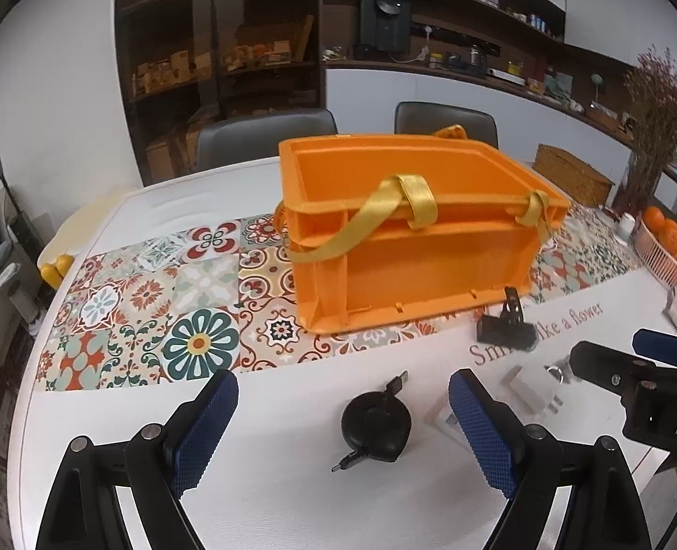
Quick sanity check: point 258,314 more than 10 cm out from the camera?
Yes
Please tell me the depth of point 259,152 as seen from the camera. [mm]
694 mm
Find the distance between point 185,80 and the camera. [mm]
897 mm
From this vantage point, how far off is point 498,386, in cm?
23.9 cm
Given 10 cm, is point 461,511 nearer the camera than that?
No
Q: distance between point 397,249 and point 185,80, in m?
1.249 m
